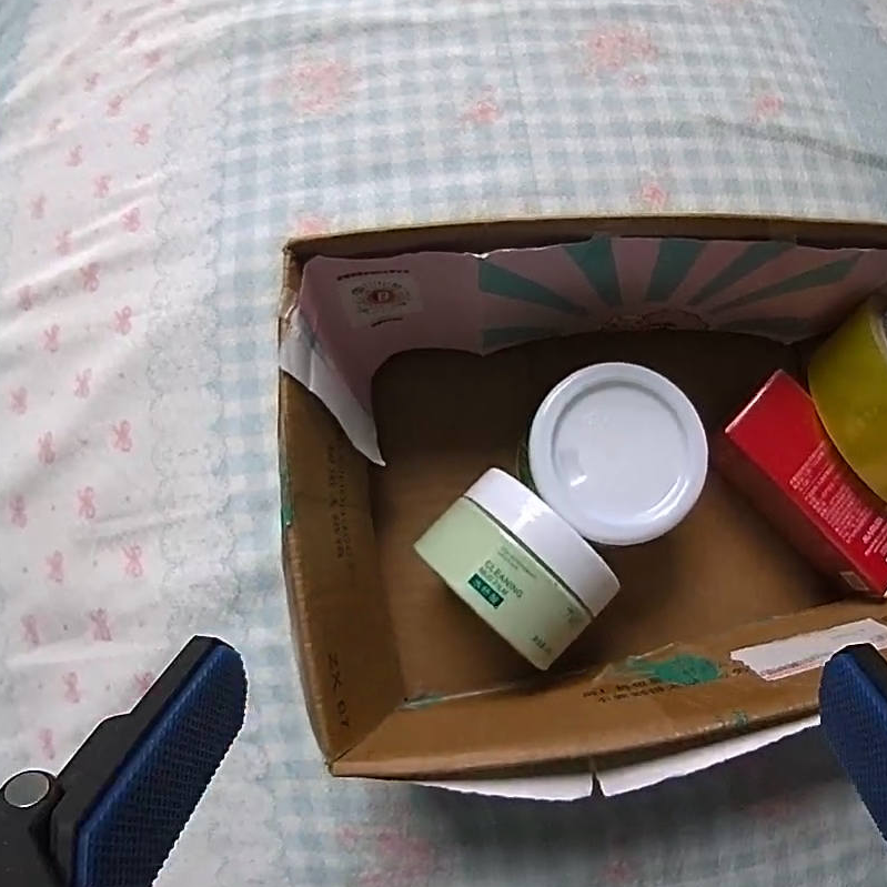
Pushing it away from the image centre, which direction does the red box at (825, 484) go: right or left? Answer in JSON. -> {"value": "right"}
If the image were flipped top to bottom before planning, on which side, left or right, would the red box at (825, 484) appear? Answer in JSON. -> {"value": "right"}
